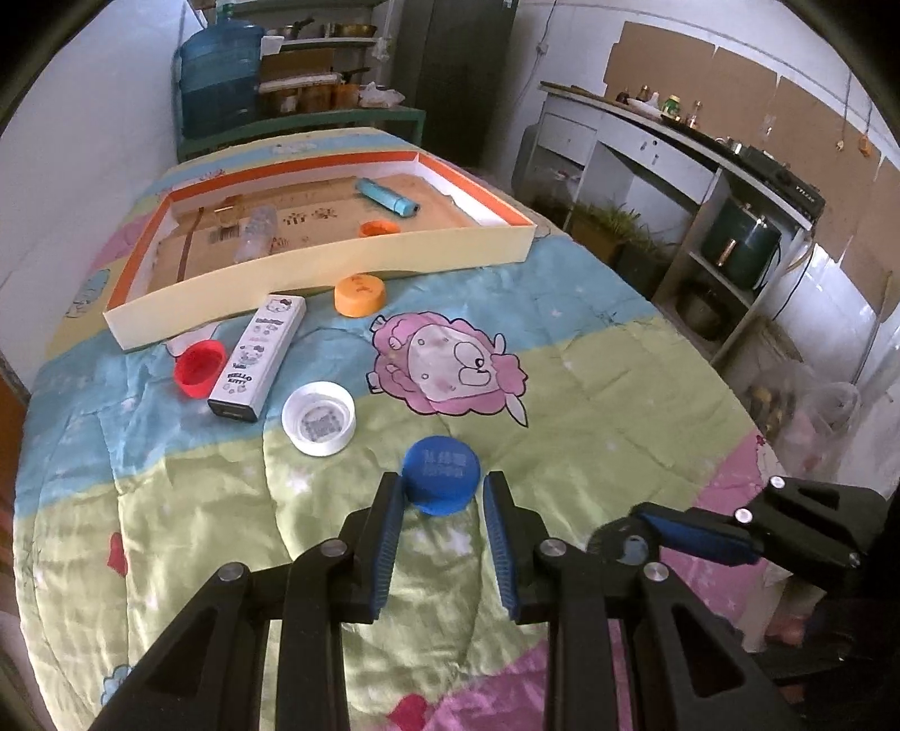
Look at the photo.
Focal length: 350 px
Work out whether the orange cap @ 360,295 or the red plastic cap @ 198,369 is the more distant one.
the orange cap
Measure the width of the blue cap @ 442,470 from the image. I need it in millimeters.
28 mm
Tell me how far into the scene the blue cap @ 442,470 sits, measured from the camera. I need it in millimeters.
119 mm
